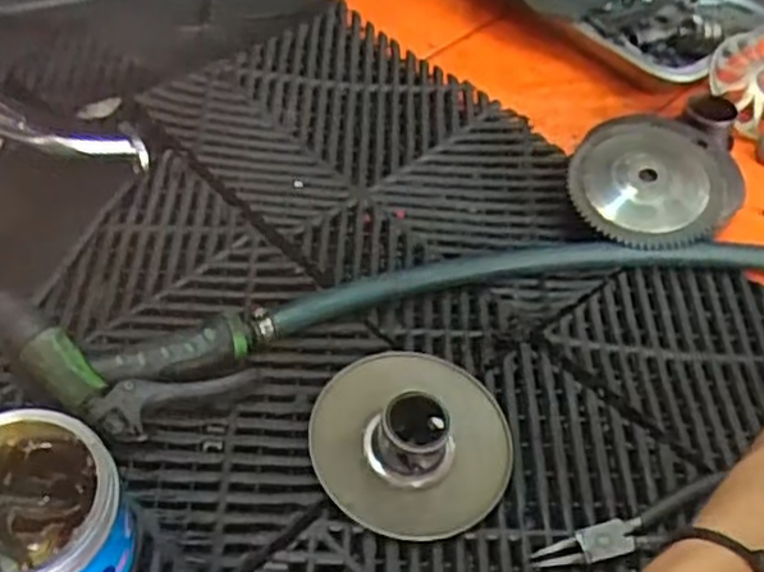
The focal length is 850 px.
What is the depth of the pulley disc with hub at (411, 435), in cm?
53.8
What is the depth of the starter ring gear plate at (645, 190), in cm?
68.2
